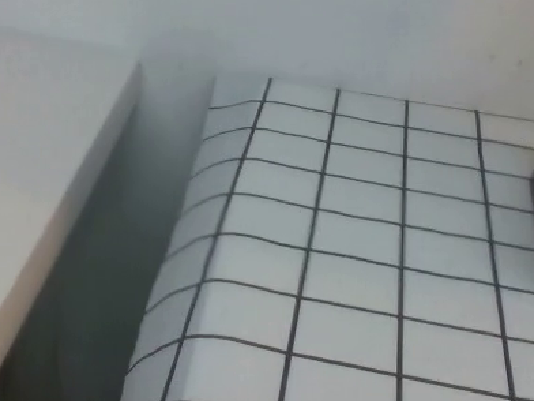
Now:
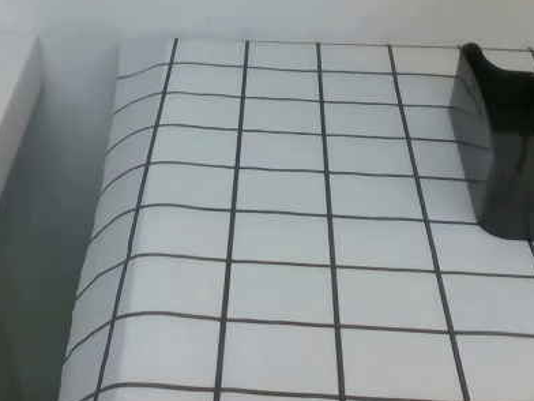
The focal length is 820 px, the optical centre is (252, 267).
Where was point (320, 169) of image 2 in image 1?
[397, 222]
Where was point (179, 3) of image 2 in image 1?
[277, 45]
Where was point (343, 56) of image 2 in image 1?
[431, 116]
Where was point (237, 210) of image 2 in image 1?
[312, 250]
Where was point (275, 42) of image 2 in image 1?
[365, 94]
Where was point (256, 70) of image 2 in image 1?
[345, 118]
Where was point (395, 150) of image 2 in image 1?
[473, 213]
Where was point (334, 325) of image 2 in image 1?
[396, 374]
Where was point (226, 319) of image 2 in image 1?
[292, 354]
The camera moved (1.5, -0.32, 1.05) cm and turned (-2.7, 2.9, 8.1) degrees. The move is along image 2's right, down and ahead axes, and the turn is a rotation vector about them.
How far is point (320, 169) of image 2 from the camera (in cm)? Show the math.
In image 1: (397, 222)
Lens distortion: small
Corrected for the turn = (397, 222) rotated by (2.7, -2.9, -8.1) degrees = (345, 167)
Disparity in x = 345 - 320 = 25 px
Pixels from centre = 345 - 252 = 93 px
Depth = (focal length * move right - pixels from centre * move ahead) / disparity = (820 * 1.5 - 93 * 1.05) / 25 = (1230 - 97.65) / 25 = 1132.35 / 25 = 45.3 cm
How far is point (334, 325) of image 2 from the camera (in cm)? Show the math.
In image 1: (396, 374)
Lens distortion: small
Corrected for the turn = (396, 374) rotated by (2.7, -2.9, -8.1) degrees = (364, 316)
Disparity in x = 364 - 334 = 30 px
Pixels from centre = 364 - 252 = 112 px
Depth = (focal length * move right - pixels from centre * move ahead) / disparity = (820 * 1.5 - 112 * 1.05) / 30 = (1230 - 117.6) / 30 = 1112.4 / 30 = 37.1 cm
